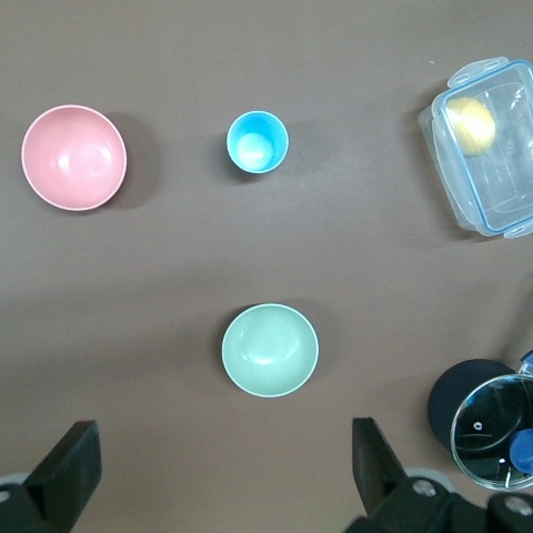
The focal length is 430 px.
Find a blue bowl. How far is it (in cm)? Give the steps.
Pixel: (257, 139)
Edges: (227, 142), (288, 142)
Span in pixels = 288 - 227 = 61 px
True span ≈ 8.1 cm
Depth = focal length × true span / span in pixels = 430 × 8.1 / 61 = 57.1 cm
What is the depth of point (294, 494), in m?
0.68
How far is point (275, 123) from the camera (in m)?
0.56
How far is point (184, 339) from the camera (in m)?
0.64
